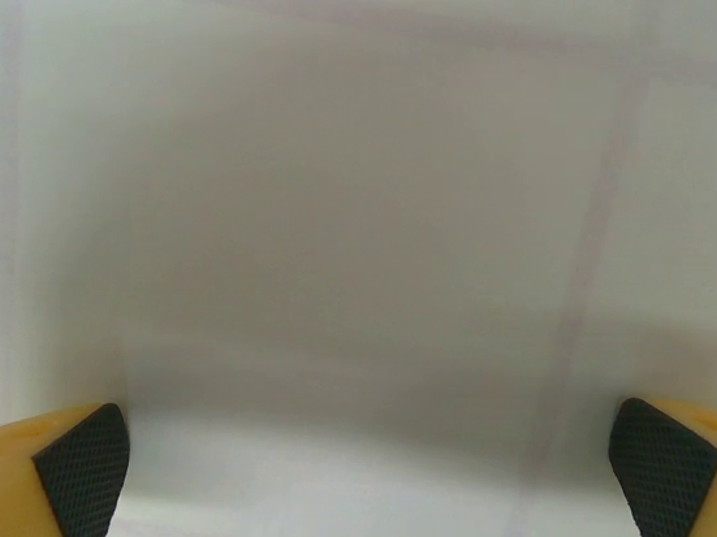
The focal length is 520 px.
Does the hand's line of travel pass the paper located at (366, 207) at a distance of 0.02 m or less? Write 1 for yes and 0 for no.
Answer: 0
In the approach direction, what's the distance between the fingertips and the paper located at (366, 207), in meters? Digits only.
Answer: 0.01
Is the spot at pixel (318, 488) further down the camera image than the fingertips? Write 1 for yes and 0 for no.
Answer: 1
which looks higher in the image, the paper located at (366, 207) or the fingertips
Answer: the paper located at (366, 207)
